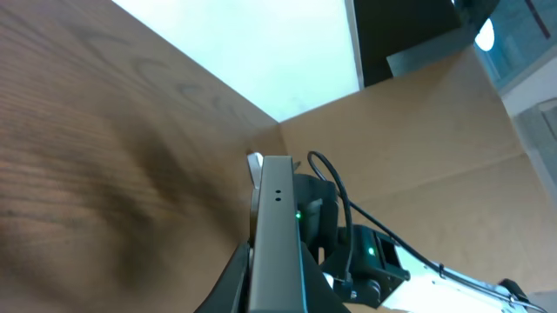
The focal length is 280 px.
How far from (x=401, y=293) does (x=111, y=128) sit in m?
0.41

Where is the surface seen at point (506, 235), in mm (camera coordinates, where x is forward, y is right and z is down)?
(898, 725, 252)

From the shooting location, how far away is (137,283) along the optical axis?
12.98 inches

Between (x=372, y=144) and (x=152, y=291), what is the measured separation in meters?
0.92

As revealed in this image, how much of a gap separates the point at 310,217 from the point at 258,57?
1.803 ft

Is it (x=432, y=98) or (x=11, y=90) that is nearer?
(x=11, y=90)

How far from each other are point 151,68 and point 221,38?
186 millimetres

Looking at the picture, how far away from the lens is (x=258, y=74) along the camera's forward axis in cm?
80.5

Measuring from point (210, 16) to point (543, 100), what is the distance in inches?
144.48

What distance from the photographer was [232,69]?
74.2 centimetres

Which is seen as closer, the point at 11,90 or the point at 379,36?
the point at 11,90

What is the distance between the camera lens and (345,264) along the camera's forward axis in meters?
0.28

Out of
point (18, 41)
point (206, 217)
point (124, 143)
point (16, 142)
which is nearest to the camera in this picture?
point (16, 142)

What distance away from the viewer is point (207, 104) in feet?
2.15

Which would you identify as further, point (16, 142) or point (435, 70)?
point (435, 70)

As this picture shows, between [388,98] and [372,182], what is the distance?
12.90 inches

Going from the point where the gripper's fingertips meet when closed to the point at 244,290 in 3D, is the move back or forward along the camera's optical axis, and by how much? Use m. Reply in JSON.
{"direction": "back", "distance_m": 0.029}

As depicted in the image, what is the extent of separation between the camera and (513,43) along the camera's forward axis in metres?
2.98

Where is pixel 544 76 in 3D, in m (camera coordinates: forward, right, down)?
(2.515, 2.369, -0.718)

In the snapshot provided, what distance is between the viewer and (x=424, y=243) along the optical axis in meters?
0.97

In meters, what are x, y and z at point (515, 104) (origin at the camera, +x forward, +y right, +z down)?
(2.962, 2.491, -0.552)

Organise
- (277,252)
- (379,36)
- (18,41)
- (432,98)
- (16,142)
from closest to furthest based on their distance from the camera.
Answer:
1. (277,252)
2. (16,142)
3. (18,41)
4. (379,36)
5. (432,98)

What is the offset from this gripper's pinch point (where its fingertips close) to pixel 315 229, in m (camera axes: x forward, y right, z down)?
(0.195, 0.037, 0.040)

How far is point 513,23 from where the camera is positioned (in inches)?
116.01

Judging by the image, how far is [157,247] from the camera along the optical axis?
0.38 m

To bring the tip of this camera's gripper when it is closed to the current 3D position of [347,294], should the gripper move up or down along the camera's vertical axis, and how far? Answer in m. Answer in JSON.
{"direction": "down", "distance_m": 0.106}

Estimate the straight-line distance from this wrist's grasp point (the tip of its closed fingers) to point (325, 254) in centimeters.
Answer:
21.6
